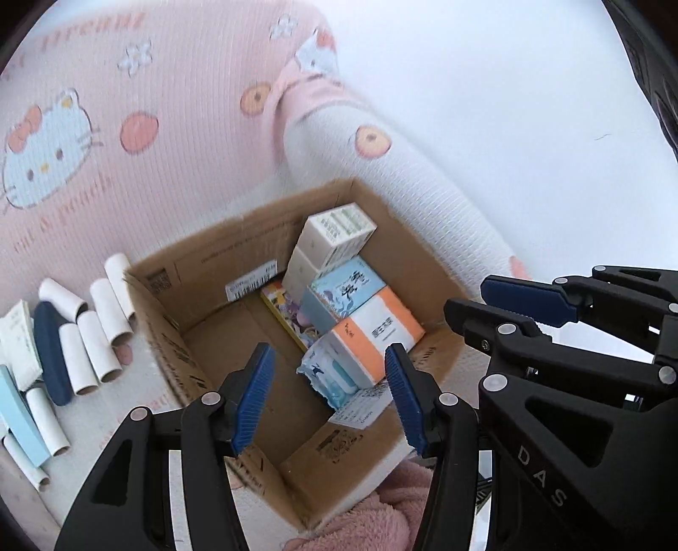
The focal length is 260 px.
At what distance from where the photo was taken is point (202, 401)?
73 millimetres

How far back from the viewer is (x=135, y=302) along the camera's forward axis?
0.515ft

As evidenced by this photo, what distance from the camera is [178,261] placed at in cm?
22.4

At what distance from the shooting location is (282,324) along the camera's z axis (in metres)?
0.376

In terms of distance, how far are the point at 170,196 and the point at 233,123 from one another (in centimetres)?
16.9

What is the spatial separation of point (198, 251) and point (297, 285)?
0.528 ft

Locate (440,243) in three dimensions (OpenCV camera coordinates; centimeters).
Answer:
(13.7, -4.9, 31.2)

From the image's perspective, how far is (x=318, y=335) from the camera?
14.75 inches

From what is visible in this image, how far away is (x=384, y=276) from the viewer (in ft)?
1.247

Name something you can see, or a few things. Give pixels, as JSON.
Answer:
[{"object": "cardboard box", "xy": [170, 335]}, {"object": "dark blue case", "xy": [51, 352]}]

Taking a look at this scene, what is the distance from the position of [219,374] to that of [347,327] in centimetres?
18.9

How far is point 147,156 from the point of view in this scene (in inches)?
11.86

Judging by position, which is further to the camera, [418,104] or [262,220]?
[418,104]

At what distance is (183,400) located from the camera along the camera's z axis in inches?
5.17

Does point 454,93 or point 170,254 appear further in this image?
point 454,93

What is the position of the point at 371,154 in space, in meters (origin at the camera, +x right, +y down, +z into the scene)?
(0.052, -0.176, 0.326)

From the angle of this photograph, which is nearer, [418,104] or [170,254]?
[170,254]

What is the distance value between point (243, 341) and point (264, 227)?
167 mm
